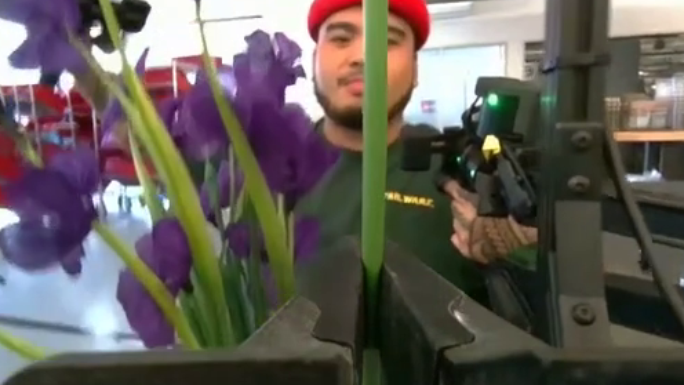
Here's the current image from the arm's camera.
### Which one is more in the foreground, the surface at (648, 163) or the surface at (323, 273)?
the surface at (323, 273)

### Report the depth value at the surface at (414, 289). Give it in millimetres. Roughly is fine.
78 millimetres

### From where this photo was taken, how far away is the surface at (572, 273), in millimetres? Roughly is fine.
196 millimetres

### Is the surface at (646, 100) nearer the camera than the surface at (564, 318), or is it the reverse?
the surface at (564, 318)

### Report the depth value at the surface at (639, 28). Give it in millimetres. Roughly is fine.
4261 millimetres

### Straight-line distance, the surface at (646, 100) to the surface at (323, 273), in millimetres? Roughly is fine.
3390 millimetres

